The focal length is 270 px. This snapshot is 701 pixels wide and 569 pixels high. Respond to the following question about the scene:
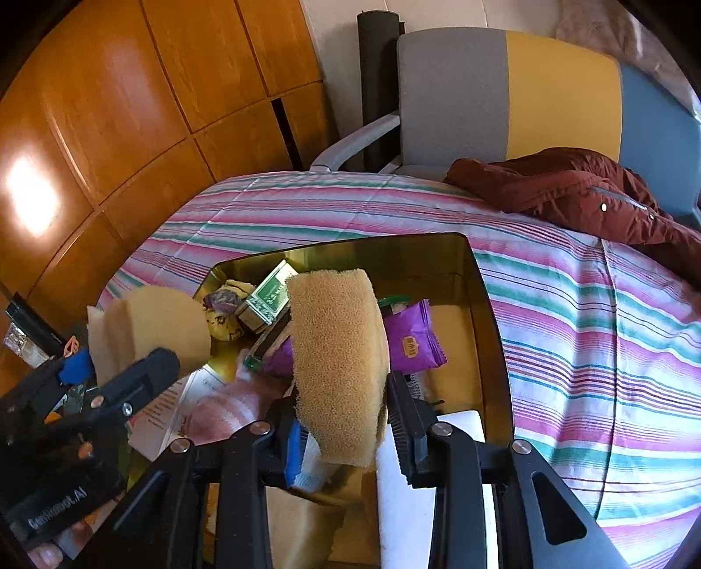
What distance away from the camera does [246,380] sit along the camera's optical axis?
0.661 ft

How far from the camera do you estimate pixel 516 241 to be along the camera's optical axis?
0.261 m

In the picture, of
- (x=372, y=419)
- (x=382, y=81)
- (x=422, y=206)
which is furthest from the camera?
(x=382, y=81)

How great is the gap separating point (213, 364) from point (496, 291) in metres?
0.289

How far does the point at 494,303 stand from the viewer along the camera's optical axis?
0.220 meters

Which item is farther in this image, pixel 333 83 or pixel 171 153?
pixel 333 83

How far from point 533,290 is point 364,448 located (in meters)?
0.229

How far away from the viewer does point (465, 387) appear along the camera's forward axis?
0.598 feet

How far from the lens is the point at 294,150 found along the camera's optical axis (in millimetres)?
1011

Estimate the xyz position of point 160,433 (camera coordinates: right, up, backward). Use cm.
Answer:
(-13.9, -9.3, -14.5)

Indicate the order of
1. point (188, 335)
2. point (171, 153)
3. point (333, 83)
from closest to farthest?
point (188, 335) → point (171, 153) → point (333, 83)

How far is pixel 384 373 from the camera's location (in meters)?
0.100

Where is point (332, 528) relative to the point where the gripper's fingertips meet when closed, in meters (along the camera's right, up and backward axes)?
(-0.012, -0.112, -0.005)

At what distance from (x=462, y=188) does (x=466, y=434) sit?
37.2 centimetres

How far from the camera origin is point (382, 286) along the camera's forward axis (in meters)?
0.263

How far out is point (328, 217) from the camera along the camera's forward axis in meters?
0.367

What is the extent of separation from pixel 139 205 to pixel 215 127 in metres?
0.368

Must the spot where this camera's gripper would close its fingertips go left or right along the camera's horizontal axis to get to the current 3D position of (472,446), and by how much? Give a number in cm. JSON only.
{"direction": "right", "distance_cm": 3.4}

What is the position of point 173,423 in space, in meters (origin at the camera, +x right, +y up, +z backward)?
(-0.127, -0.085, -0.150)

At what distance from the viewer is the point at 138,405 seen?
78 millimetres

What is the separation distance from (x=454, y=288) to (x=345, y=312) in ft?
0.605

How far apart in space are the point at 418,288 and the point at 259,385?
16.6 cm

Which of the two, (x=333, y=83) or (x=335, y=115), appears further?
(x=335, y=115)

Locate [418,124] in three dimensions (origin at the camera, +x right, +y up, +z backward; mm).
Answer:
(229, 607, -728)

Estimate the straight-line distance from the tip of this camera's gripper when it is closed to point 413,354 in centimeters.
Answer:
5.0

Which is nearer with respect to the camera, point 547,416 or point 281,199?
point 547,416

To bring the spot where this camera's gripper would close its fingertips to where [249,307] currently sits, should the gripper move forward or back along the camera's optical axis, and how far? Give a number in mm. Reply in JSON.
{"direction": "forward", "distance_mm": 88}
